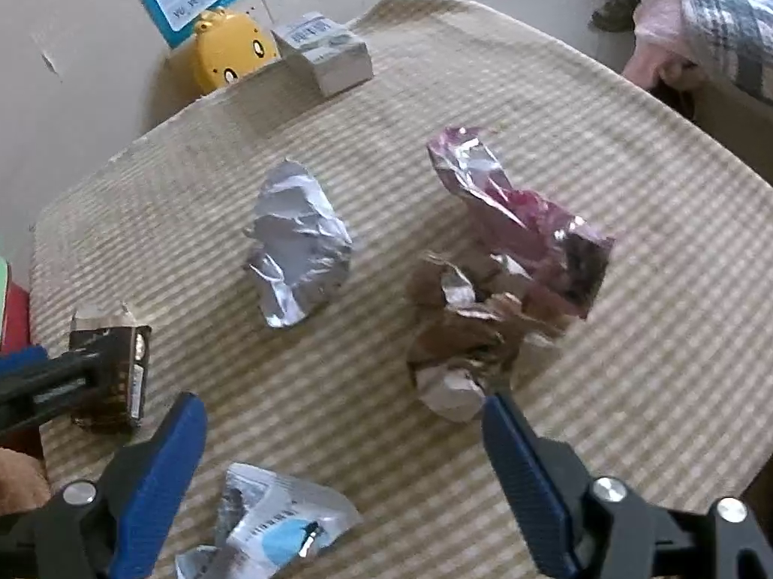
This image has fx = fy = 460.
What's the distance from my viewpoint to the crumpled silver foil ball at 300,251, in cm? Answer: 24.1 cm.
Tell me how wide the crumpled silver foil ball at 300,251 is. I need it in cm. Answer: 5.4 cm.
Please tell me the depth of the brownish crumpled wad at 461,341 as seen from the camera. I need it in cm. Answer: 18.6 cm.
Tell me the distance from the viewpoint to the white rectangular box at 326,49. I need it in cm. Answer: 36.2 cm.
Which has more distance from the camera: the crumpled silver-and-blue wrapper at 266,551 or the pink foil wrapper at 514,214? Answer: The pink foil wrapper.
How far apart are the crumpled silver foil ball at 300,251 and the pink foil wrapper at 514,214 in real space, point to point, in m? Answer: 0.116 m.
